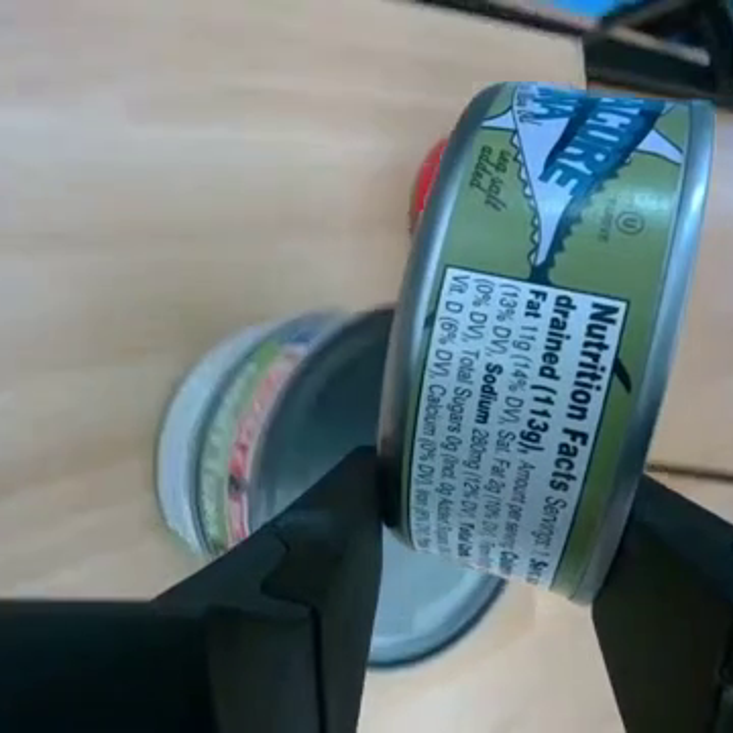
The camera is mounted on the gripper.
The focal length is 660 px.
breadth of the green-labelled can = 3.5 cm
the green-labelled can overall length = 6.8 cm
the green-labelled can observed depth = 8.2 cm
